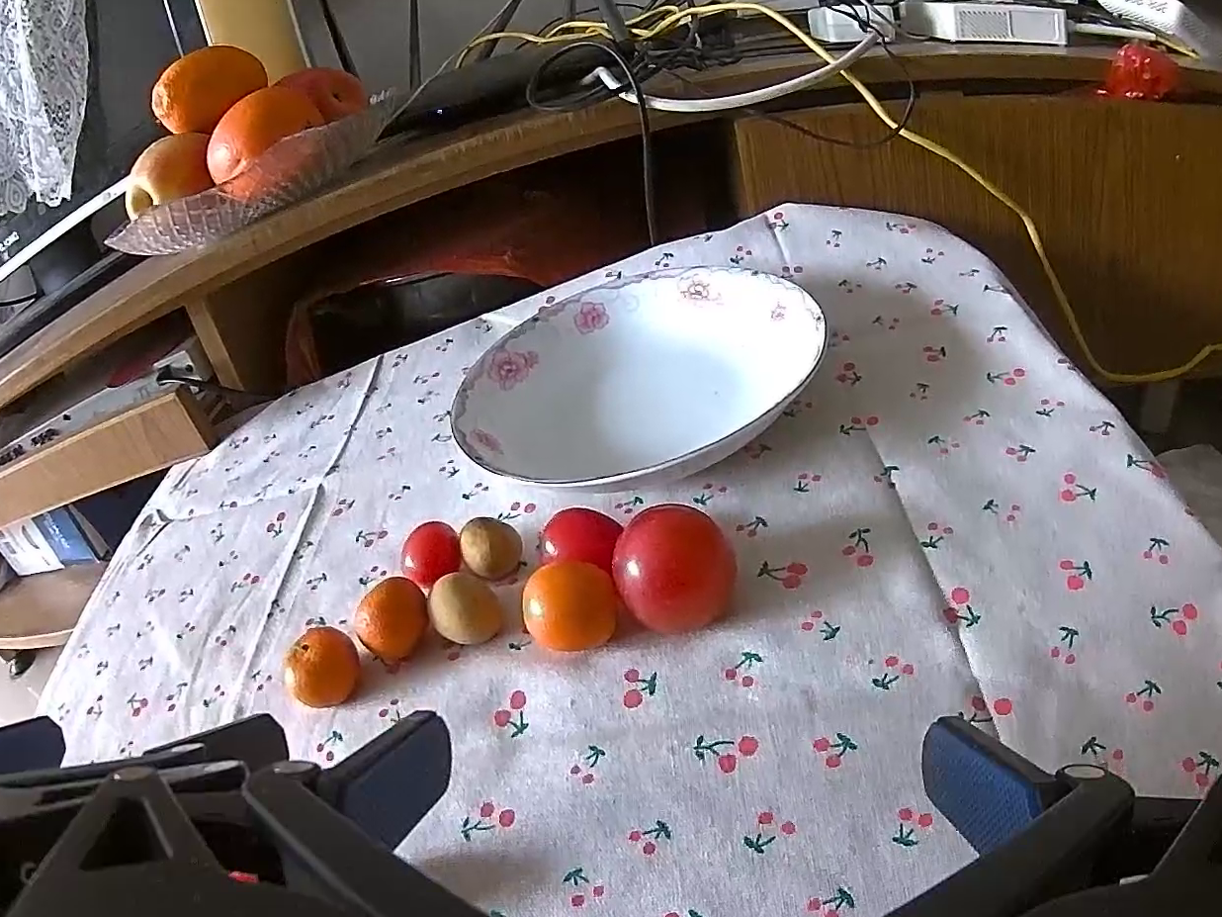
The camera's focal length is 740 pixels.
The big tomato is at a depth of 9 inches.
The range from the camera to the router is 18 inches.
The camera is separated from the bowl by 14 inches.
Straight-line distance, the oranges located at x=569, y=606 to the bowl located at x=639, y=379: 6 inches.
